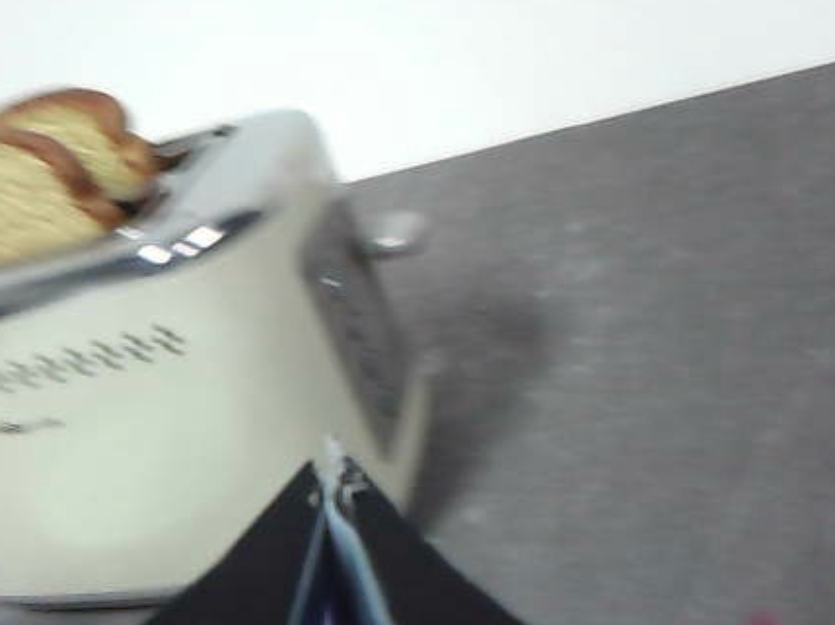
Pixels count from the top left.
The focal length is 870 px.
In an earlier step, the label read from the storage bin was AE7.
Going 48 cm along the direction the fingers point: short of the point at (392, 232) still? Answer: Nope
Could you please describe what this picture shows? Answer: A cream-coloured toaster with two slices of bread sticking out of its top stands on a grey surface against a white background, with the dark tips of a gripper at the bottom edge.
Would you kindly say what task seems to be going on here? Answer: The gripper seems to be working with a toaster that has bread in it.
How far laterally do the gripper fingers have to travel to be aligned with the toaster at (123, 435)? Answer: Left: 8 cm
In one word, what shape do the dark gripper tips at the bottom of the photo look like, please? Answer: Triangular
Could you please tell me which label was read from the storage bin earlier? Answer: The label read from the storage bin was AE7.
